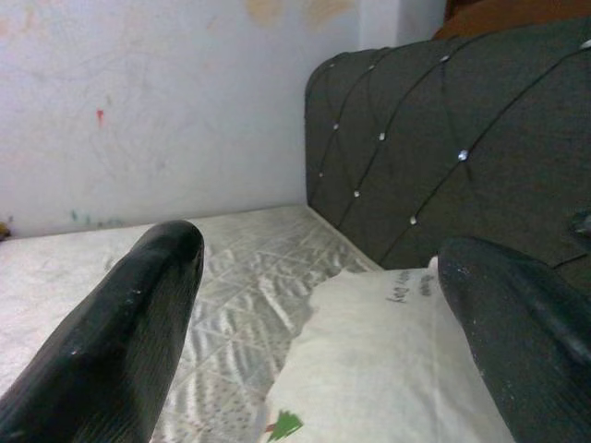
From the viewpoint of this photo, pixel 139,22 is 1130 mm away.
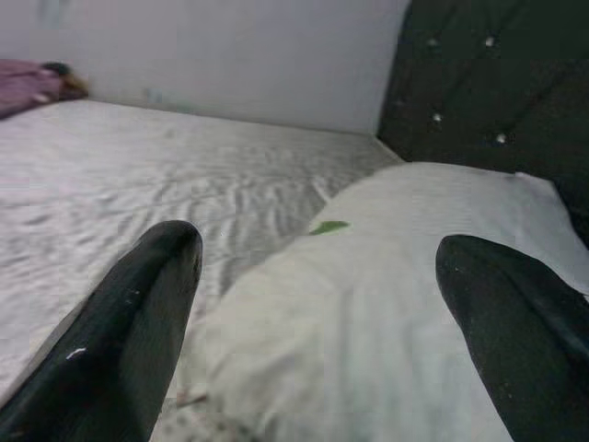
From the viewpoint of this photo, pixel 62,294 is 414 mm away.
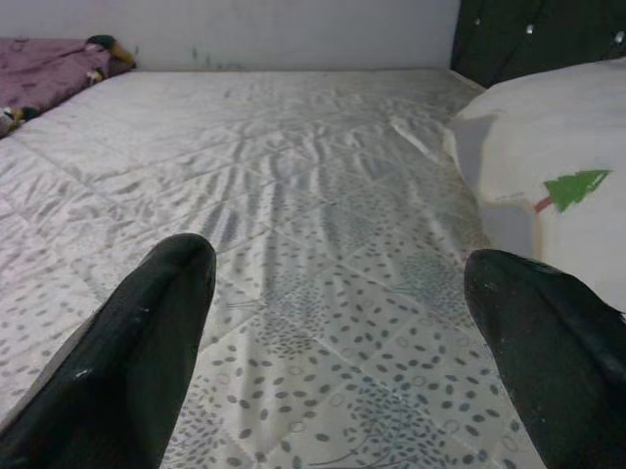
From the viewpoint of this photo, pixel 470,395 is 285 mm away.
